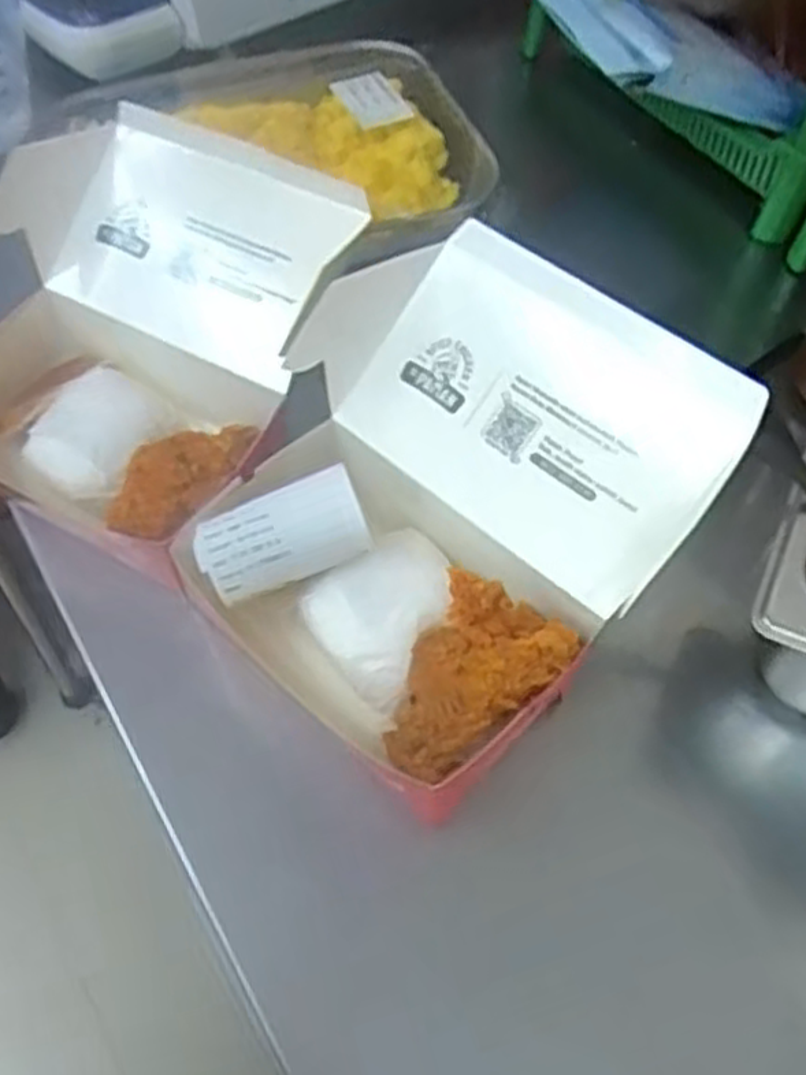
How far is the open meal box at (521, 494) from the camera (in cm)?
47.8
